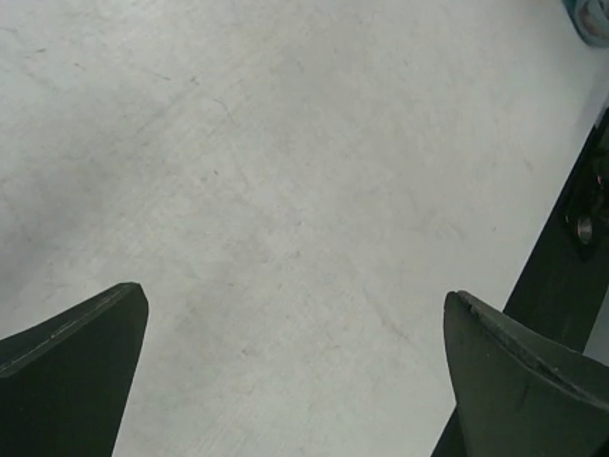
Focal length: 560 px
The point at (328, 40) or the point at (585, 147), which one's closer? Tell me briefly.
That's the point at (328, 40).
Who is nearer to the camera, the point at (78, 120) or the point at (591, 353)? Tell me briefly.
The nearer one is the point at (78, 120).
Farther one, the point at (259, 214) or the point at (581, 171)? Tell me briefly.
Looks like the point at (581, 171).
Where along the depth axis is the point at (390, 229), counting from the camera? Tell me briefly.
Close to 41 cm.
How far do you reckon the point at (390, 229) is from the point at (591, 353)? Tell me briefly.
The distance is about 32 cm.
